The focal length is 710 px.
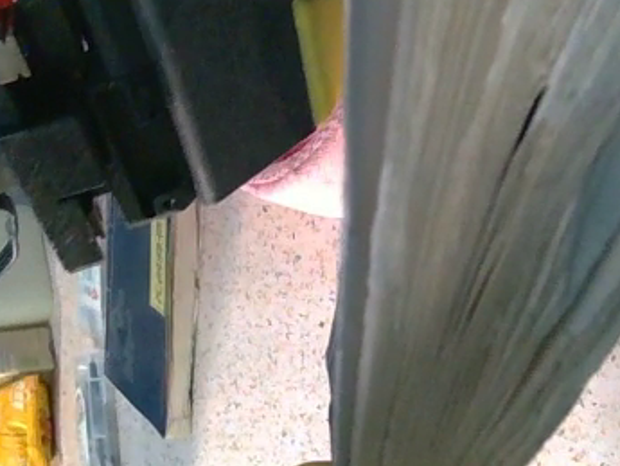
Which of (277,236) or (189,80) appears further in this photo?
(277,236)

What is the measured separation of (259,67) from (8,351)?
22.36 inches

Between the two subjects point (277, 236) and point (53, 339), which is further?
point (53, 339)

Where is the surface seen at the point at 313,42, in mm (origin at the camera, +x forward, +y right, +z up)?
(171, 1, 46)

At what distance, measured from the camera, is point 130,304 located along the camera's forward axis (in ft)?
1.652

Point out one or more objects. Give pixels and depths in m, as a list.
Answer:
- dark blue softcover book (139, 319): 0.490 m

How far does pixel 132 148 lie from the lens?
0.585 feet

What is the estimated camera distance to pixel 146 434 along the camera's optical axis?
51.6 centimetres

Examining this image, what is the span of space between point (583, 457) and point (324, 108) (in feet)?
0.484

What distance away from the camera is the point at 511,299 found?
0.192ft

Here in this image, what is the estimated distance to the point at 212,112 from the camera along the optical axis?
0.171m

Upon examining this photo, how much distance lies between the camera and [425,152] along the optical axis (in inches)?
2.11

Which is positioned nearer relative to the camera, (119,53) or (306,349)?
(119,53)

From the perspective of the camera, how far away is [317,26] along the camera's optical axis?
0.554ft

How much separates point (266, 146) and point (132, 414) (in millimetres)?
406

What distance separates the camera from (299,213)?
14.03 inches

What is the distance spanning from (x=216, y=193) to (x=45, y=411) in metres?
0.563

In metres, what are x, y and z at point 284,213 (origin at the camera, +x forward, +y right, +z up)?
(0.366, -0.012, 0.010)
